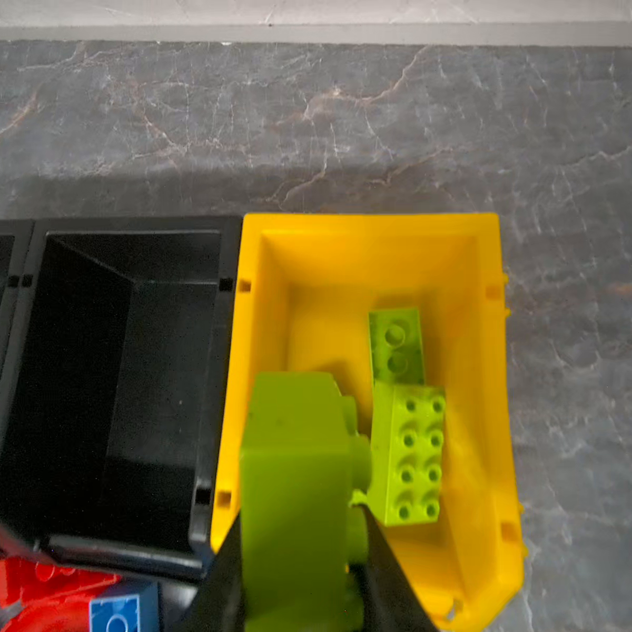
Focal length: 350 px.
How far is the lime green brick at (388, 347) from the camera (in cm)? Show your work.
Actual size ≈ 3.1 cm
Edge pixels: (371, 349), (422, 345)
Apparent size = √((422 - 371)² + (349 - 345)²) = 51 px
Depth = focal length × actual size / apparent size = 350 × 3.1 / 51 = 21.3 cm
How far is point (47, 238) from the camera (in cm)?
19.0
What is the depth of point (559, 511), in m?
0.199
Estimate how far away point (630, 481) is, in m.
0.196
